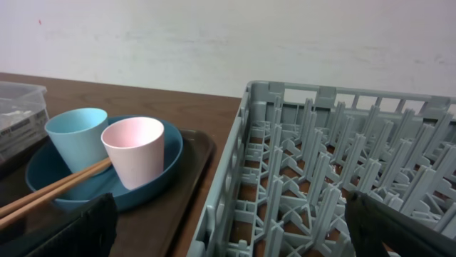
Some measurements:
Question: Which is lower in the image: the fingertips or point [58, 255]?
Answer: Point [58, 255] is lower in the image.

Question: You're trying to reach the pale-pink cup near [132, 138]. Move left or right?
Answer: The answer is left.

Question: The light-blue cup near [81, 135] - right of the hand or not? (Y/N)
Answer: N

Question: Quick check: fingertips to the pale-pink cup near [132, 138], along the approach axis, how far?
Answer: Close to 21.6 centimetres.

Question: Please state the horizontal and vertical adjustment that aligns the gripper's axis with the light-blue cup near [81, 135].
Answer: Move the gripper 18.4 centimetres to the left and 5.9 centimetres down.

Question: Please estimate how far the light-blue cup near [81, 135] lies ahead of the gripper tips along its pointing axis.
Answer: About 18.8 centimetres, forward only.

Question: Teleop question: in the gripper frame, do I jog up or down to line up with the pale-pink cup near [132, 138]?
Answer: For pointing at the pale-pink cup near [132, 138], the required vertical shift in the end effector's frame is down.

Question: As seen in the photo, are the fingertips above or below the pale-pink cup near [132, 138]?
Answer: In the photo, the fingertips are below the pale-pink cup near [132, 138].

